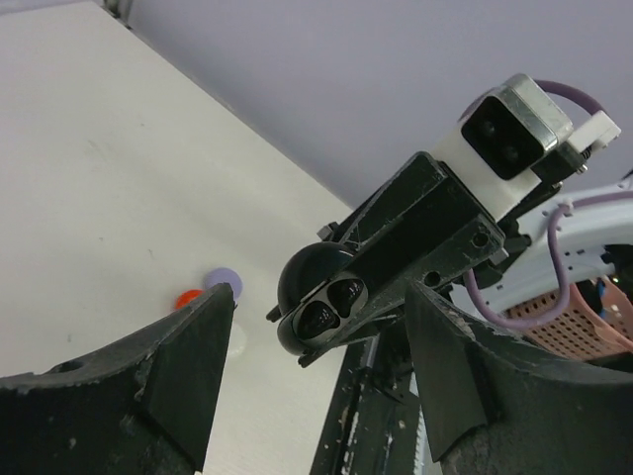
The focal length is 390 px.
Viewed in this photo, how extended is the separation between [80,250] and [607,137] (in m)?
0.496

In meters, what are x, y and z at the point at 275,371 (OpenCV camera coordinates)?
(-0.061, 0.176, 0.502)

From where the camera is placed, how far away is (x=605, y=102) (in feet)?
2.059

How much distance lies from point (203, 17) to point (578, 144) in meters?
0.739

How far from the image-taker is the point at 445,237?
0.705 ft

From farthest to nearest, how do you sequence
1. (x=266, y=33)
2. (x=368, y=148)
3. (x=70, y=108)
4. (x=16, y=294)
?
(x=368, y=148) → (x=266, y=33) → (x=70, y=108) → (x=16, y=294)

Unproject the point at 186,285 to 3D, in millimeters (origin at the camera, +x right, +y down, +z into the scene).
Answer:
(-175, 63, 494)

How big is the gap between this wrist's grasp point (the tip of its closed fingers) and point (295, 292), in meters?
0.017

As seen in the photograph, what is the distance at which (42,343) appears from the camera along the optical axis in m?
0.370

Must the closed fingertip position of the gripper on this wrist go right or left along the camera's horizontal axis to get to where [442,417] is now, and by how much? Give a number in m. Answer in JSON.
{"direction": "right", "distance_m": 0.034}

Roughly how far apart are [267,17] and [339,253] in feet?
2.196

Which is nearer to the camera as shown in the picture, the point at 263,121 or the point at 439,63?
the point at 439,63

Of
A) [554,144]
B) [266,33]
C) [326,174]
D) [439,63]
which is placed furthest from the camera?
[326,174]

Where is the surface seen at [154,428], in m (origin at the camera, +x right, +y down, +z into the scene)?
(-0.034, 0.039, 0.078)

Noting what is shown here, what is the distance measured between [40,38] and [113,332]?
47.6cm

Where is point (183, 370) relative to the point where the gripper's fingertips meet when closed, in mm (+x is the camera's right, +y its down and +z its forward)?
(-31, 13, -56)

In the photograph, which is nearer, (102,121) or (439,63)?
(102,121)

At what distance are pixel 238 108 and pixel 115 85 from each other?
26.1cm

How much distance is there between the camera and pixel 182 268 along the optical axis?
50.4 centimetres

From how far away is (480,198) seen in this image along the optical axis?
22.0cm

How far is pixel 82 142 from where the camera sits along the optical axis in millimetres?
520

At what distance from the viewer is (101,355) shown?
0.259 feet

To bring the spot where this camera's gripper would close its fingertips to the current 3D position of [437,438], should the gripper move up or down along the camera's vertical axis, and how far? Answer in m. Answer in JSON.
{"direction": "down", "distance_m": 0.036}

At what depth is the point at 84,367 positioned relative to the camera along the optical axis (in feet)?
0.230

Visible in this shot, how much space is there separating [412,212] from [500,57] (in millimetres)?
553

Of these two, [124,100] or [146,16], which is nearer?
[124,100]

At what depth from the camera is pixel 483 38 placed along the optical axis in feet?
2.045
